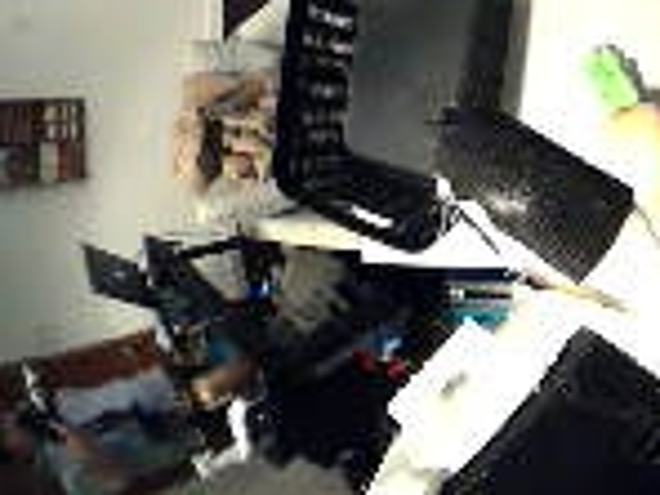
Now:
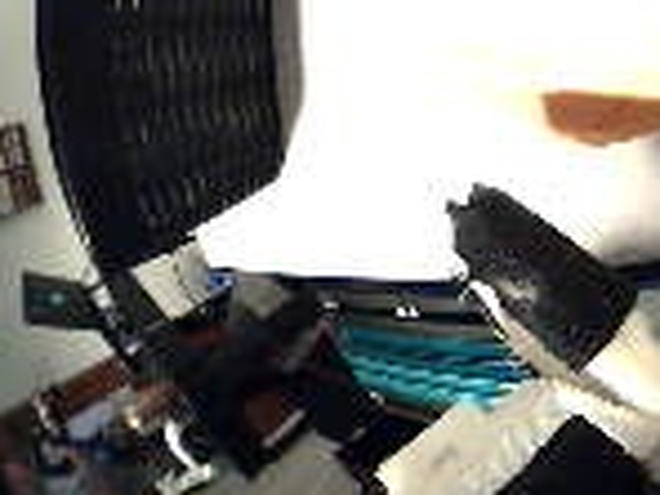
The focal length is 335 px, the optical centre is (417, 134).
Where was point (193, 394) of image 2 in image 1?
[267, 373]
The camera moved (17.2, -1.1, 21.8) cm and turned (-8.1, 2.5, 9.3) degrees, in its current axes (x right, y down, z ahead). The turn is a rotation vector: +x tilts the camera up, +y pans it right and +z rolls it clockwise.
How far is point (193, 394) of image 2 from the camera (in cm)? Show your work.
Same point in image 1: (267, 373)
Lens distortion: too large to triangulate
Estimated depth: about 49.4 cm
